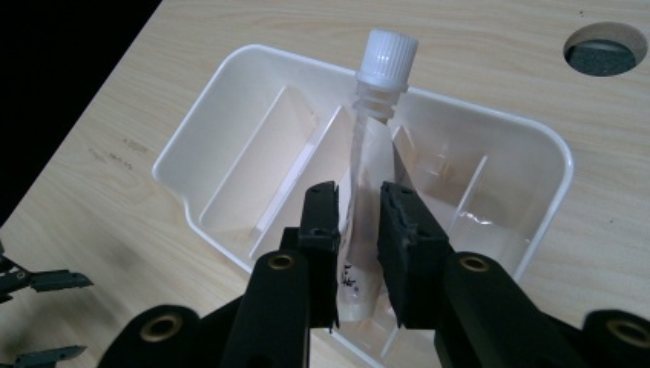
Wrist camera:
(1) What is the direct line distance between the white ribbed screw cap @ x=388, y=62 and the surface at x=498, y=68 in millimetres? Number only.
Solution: 227
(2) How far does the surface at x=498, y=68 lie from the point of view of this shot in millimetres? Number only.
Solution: 270
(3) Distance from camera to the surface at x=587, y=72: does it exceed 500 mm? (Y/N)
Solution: N
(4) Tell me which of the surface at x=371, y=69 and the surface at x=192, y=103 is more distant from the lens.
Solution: surface at x=192, y=103
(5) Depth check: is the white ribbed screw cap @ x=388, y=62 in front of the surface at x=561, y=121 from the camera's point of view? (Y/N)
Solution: Y
